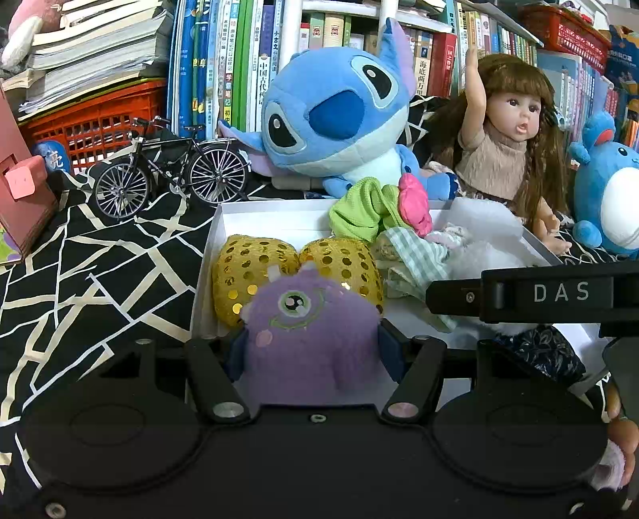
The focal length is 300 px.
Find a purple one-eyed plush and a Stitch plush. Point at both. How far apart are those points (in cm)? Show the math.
Purple one-eyed plush: at (312, 331), depth ≈ 12.2 cm
Stitch plush: at (340, 108), depth ≈ 22.2 cm
Difference in the image plane ≈ 15.1 cm
Depth difference = 22.2 - 12.2 = 10.0 cm
Total distance = √(difference in the image plane² + depth difference²) = √(15.1² + 10.0²) = 18.1 cm
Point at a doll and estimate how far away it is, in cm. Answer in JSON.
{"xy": [511, 132], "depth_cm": 26.7}
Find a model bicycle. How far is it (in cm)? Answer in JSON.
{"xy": [172, 172], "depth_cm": 29.6}
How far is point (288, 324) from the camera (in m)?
0.124
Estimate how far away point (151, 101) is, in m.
0.262
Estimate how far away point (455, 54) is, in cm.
30.9
